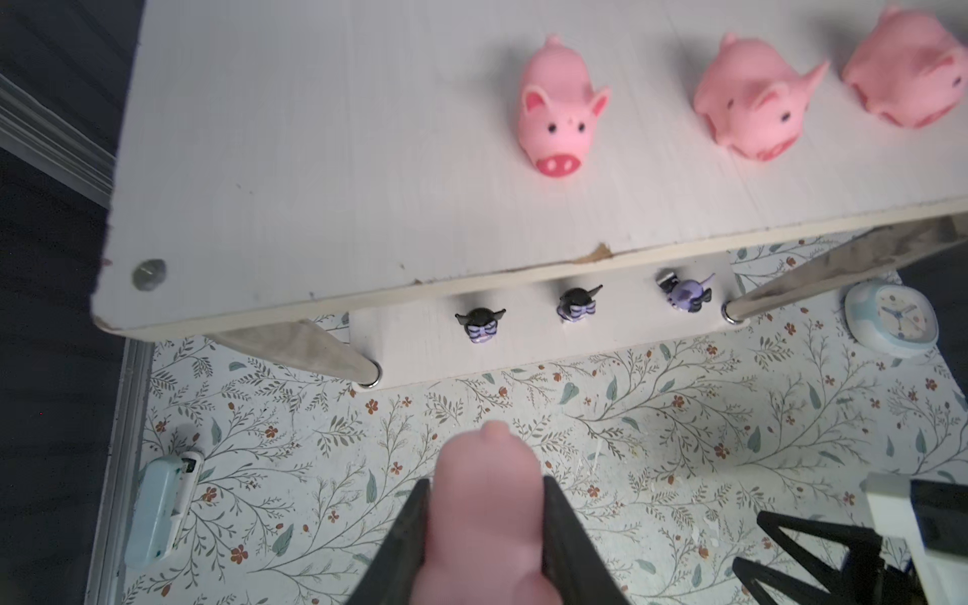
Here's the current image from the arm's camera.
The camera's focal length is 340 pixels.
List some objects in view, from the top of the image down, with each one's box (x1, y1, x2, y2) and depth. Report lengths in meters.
- small purple black figurine: [656, 270, 715, 313], 0.398 m
- small purple black figurine: [557, 285, 602, 323], 0.375 m
- small purple black figurine: [455, 308, 506, 343], 0.357 m
- light blue plastic device: [124, 454, 183, 570], 0.361 m

